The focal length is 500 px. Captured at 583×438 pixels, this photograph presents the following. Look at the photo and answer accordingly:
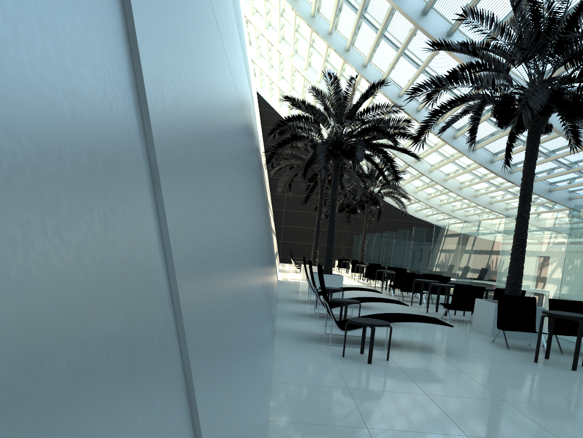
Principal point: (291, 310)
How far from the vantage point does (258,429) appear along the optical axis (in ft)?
10.1

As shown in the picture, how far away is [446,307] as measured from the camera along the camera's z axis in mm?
11721

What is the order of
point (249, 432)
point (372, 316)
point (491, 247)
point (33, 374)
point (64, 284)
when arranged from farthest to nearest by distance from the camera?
point (491, 247) → point (372, 316) → point (249, 432) → point (64, 284) → point (33, 374)

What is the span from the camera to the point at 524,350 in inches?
332

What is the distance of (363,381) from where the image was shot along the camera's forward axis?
5472 millimetres

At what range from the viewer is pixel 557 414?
4.87 meters

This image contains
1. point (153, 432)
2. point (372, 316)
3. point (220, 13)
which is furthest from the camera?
point (372, 316)

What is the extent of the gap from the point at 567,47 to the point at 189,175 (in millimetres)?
9271

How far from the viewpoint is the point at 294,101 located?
49.5 ft

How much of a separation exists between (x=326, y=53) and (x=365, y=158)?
29.8ft

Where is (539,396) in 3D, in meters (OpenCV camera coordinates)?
(2.75, 0.94, 5.50)

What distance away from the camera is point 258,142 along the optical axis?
56.7ft

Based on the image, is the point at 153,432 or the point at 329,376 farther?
the point at 329,376

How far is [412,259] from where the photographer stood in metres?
20.8

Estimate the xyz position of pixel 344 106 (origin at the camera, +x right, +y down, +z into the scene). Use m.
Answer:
(1.55, -5.96, 14.45)

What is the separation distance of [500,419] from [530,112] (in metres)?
5.84

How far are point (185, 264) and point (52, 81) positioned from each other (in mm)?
757

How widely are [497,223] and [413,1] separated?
6998 mm

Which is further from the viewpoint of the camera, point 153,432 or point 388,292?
point 388,292

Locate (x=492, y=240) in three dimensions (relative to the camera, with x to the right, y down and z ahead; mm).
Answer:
(5689, -2008, 14031)

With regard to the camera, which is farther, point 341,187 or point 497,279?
point 341,187

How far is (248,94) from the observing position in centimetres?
1184

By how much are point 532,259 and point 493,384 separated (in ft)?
23.2
